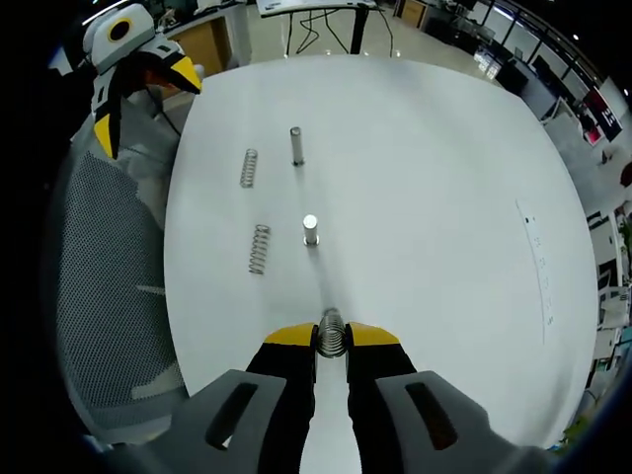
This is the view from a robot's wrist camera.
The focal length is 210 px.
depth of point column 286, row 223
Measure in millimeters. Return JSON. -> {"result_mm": 226}
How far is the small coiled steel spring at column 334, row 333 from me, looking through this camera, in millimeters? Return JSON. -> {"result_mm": 108}
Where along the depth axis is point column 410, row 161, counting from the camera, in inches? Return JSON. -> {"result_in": 10.4}
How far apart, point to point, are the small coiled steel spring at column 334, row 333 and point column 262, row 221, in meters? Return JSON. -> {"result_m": 0.156}
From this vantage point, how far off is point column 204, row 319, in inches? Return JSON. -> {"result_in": 7.4}
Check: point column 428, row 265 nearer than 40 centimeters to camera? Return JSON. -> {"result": true}
